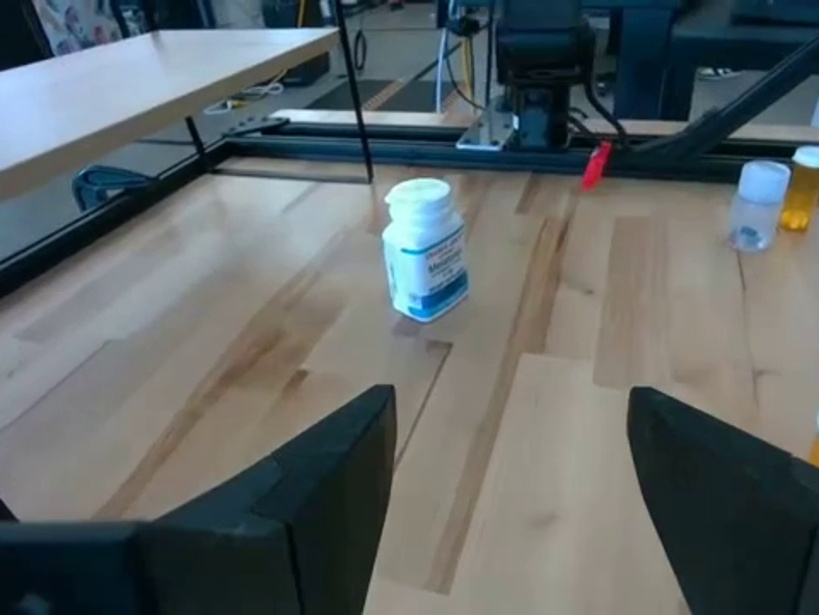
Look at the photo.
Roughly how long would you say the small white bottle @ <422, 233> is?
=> Looks like 9.1 centimetres.
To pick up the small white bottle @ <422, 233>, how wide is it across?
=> I'd say 5.0 centimetres.
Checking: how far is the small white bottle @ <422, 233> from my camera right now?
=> That's 33.7 centimetres.
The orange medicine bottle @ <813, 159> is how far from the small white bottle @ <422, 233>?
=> roughly 30.3 centimetres
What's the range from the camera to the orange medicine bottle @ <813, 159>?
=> It's roughly 41.0 centimetres from the lens.
